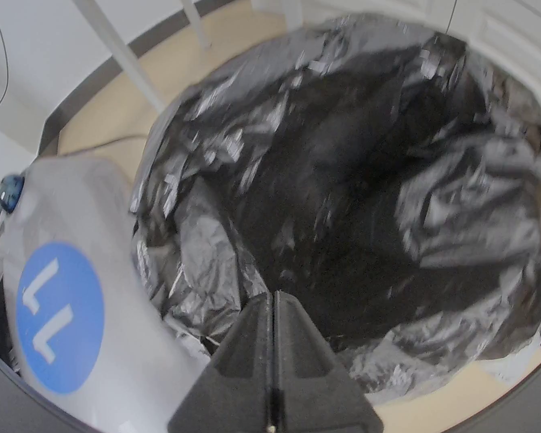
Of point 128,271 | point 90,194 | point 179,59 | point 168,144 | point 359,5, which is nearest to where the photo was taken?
point 168,144

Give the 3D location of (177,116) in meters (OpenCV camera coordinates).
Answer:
(-0.047, -0.050, 0.093)

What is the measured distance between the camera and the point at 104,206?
13.3cm

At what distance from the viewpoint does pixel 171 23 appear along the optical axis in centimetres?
64.0

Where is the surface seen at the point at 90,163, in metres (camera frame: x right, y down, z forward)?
(-0.179, -0.047, 0.163)

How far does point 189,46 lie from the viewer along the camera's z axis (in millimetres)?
621

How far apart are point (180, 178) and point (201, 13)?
1.136 meters

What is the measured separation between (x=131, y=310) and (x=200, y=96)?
126mm

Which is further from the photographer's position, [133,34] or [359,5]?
[133,34]

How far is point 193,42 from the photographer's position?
0.624 meters

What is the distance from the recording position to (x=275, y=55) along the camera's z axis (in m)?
0.103

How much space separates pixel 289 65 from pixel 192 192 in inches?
3.59

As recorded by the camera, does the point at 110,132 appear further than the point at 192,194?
Yes

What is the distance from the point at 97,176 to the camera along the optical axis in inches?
5.91

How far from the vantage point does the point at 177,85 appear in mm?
540

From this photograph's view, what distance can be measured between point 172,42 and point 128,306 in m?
1.040

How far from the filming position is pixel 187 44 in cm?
63.1

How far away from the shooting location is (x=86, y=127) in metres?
0.589

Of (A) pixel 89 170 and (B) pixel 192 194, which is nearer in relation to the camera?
(B) pixel 192 194

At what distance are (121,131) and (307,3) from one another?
0.719 m

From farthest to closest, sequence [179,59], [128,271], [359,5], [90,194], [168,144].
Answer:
[179,59] → [359,5] → [90,194] → [128,271] → [168,144]

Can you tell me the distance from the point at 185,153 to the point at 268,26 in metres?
0.794

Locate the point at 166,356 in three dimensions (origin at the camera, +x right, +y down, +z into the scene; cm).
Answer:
(-5.6, 7.8, 9.8)
